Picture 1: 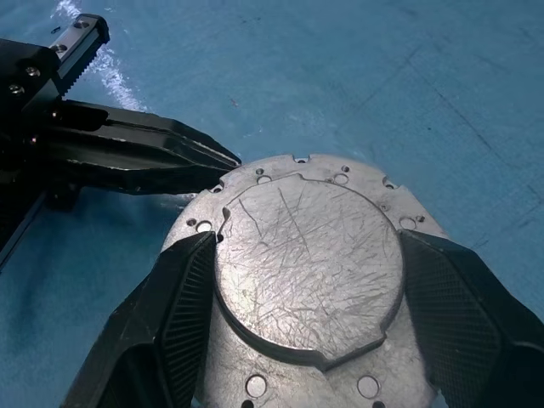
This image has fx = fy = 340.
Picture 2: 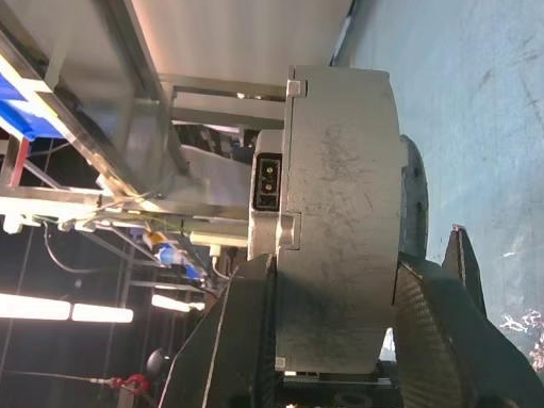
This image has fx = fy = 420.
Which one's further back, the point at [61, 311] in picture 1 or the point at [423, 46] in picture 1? point at [423, 46] in picture 1
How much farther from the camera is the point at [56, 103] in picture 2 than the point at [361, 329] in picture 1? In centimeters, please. 47.3
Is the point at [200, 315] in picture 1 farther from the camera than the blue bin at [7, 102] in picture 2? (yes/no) no
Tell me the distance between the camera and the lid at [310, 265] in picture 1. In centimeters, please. 9.5
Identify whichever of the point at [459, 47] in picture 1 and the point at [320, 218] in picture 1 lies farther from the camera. point at [459, 47] in picture 1
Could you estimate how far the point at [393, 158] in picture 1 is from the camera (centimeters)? 17.5
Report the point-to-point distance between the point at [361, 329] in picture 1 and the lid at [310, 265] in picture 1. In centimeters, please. 2.1
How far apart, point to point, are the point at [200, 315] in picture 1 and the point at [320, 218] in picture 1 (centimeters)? 4.5
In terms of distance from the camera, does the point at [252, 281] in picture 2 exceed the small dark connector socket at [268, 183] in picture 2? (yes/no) no
